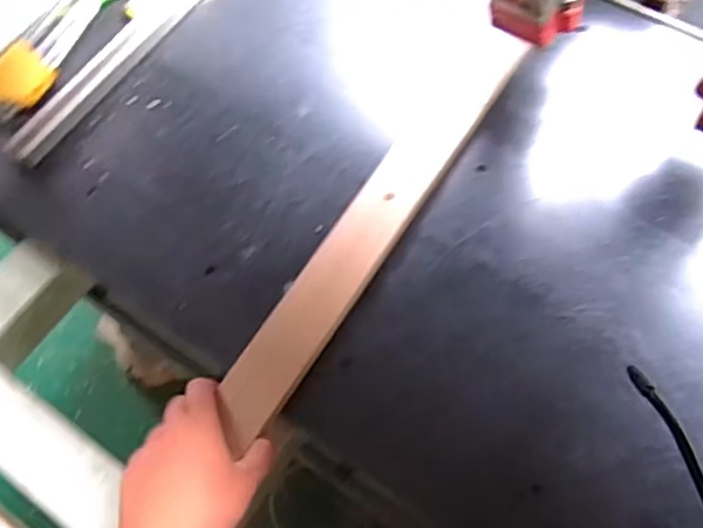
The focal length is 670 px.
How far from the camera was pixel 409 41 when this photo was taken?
69.6cm

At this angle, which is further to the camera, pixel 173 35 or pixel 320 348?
pixel 173 35

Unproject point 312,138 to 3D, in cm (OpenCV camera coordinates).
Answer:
(-3.8, -12.3, 65.5)

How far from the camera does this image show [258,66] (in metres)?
0.694

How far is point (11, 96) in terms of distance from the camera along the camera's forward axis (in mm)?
661

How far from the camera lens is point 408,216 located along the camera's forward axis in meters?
0.591

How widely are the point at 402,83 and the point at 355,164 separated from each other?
0.102 meters

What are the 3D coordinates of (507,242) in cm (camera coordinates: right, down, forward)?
(14.2, -1.9, 60.5)

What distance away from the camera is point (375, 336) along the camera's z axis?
0.565 metres

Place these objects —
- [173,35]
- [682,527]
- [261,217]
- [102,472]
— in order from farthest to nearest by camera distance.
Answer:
[173,35]
[261,217]
[102,472]
[682,527]

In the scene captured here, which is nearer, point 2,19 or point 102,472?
point 102,472

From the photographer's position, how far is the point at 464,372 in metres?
0.550

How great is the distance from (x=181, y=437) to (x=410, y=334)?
199 millimetres

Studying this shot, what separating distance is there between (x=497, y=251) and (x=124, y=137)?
1.250 feet

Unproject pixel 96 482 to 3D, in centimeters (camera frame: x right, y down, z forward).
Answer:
(-20.6, 17.7, 55.4)

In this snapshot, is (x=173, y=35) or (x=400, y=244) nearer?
(x=400, y=244)

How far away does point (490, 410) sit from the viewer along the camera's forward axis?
538 mm

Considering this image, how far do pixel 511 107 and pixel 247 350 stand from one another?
34.1cm

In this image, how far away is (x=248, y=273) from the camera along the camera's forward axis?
0.605m

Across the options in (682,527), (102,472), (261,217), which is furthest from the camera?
(261,217)

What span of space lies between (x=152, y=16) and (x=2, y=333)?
36.0 centimetres

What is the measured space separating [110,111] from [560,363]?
493 mm

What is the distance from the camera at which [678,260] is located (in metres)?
0.583
